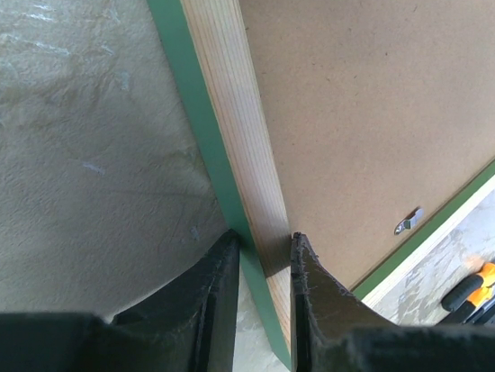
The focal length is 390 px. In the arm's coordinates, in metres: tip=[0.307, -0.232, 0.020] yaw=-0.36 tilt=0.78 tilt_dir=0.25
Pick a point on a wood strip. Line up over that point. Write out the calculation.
Wood strip: pixel (265, 256)
Spot straight below the gripper: (264, 240)
Offset right in the picture ≈ 0.001 m
Offset up in the picture ≈ -0.008 m
Picture right, in the arm's axes = (cos(yaw), sin(yaw)) = (cos(-0.36), sin(-0.36)) = (0.936, -0.352)
Picture up, in the arm's axes = (-sin(yaw), cos(yaw)) = (0.352, 0.936)
Move = offset right · picture right + offset up · picture up = 0.001 · (0.936, -0.352) + (-0.008) · (0.352, 0.936) = (-0.002, -0.008) m
Target = tip + move = (0.307, -0.232) + (-0.002, -0.008) = (0.305, -0.240) m
Distance to move = √((-0.002)² + (-0.008)²) = 0.008 m
Lined up before the move (within 0.02 m)? 0.008 < 0.02, so yes
